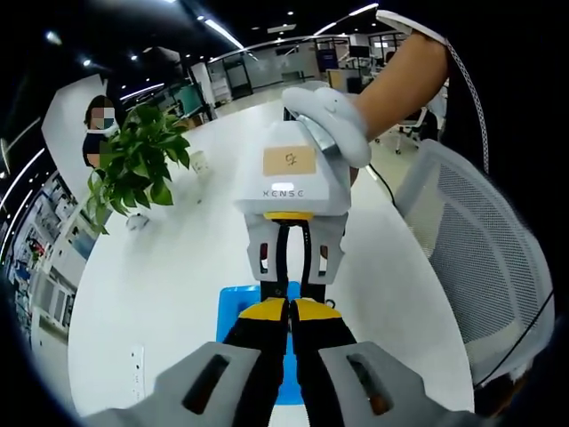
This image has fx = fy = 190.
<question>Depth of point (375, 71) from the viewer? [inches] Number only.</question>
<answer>141.7</answer>
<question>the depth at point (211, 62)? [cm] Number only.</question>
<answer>424.8</answer>
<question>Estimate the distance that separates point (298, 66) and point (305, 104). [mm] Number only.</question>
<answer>6675</answer>
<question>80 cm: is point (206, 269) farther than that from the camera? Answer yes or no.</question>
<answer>No</answer>
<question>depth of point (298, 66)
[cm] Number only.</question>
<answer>471.8</answer>
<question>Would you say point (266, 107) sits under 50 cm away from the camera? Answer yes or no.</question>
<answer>No</answer>
